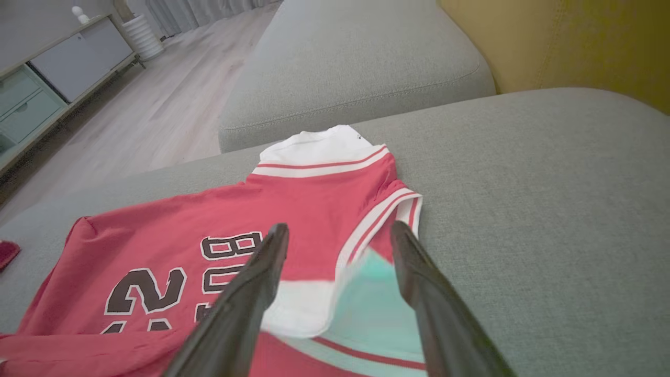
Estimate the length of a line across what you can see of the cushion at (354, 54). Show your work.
Physical size ≈ 49.8 cm
Edges: (238, 79), (461, 32)
Size in the image = √((461 - 238)² + (79 - 32)²) = 228 px
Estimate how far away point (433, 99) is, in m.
0.446
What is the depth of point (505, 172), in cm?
23.3
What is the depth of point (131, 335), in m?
0.203
